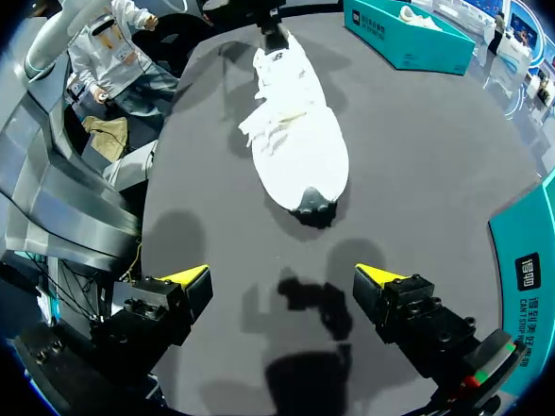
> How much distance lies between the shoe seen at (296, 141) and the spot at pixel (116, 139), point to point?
roughly 183.5cm
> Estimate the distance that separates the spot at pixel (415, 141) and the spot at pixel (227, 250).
That's roughly 35.2cm.
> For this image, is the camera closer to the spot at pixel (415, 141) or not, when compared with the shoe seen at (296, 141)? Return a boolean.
false
